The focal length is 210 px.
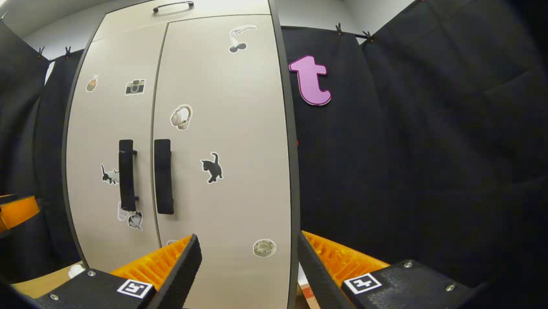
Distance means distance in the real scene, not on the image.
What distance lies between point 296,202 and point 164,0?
67.8cm

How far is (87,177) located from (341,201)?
34.64 inches

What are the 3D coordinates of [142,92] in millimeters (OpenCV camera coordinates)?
(-260, -138, 332)

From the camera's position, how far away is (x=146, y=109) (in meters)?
0.33

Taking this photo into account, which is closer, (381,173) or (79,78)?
(79,78)

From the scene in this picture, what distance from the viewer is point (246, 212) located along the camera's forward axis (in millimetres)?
349

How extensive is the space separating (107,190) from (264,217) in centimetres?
32.1

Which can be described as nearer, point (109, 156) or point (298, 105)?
point (109, 156)

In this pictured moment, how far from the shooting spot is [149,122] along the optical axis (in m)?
0.33

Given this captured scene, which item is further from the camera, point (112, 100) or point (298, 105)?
point (298, 105)

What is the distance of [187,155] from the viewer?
33.8 centimetres

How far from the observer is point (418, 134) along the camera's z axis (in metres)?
0.72

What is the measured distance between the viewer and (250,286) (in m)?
0.34

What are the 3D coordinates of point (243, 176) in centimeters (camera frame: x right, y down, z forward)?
(-5.2, 4.4, 35.1)

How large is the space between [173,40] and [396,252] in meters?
1.20

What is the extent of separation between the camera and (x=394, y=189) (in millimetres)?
819

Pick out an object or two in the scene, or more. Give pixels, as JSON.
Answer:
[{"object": "small box", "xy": [313, 302]}]

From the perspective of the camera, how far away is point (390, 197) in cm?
83.1
